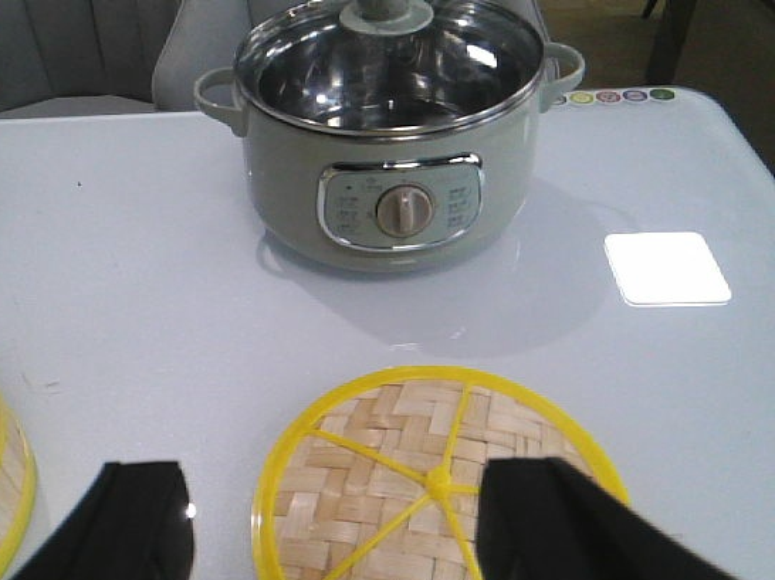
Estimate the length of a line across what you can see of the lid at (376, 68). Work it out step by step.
Actual span ~ 23.2 cm
Opposite edges: (234, 68), (541, 68)
Span in pixels = 541 - 234 = 307 px
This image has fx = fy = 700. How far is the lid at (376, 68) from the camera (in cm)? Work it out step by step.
Depth = focal length * actual span / span in pixels = 700 * 23.2 / 307 = 52.9 cm
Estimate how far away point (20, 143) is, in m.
0.773
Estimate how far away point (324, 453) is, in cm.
43.7
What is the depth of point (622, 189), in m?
0.650
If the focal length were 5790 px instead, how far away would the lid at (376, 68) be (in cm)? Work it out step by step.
Depth = focal length * actual span / span in pixels = 5790 * 23.2 / 307 = 437.6 cm
